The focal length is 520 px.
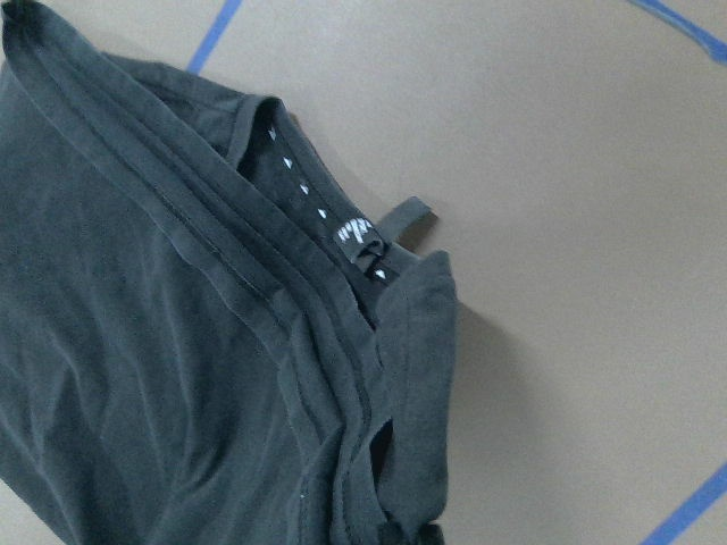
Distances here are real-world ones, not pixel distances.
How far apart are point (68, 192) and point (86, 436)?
166 millimetres

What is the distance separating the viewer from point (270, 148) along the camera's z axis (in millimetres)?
328

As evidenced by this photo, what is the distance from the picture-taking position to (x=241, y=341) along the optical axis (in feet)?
1.03

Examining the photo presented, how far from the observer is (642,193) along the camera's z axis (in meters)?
0.27

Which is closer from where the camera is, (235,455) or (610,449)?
(610,449)

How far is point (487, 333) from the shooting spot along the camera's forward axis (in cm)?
29.4

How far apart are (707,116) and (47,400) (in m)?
0.44

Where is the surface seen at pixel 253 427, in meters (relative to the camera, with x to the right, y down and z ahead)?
(-0.067, 0.096, 0.321)

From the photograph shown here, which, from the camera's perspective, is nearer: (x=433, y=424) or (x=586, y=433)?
(x=433, y=424)

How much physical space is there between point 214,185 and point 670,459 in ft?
0.97

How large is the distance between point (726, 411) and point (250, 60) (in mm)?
335

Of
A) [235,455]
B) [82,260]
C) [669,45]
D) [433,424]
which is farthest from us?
[82,260]

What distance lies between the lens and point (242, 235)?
1.030ft

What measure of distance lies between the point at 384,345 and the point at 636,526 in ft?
0.61

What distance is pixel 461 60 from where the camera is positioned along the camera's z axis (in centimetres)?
29.5

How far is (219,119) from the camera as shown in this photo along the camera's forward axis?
0.33 metres

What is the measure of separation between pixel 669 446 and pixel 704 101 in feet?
0.58

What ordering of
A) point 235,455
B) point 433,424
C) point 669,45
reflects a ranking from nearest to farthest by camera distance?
point 433,424 → point 669,45 → point 235,455

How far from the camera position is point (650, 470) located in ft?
0.90

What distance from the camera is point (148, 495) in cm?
33.9

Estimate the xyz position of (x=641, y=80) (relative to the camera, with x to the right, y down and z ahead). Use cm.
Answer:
(14.3, -9.8, 26.9)

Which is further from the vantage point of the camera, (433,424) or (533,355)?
(533,355)

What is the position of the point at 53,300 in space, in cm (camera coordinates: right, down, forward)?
(-21.4, 2.1, 36.2)
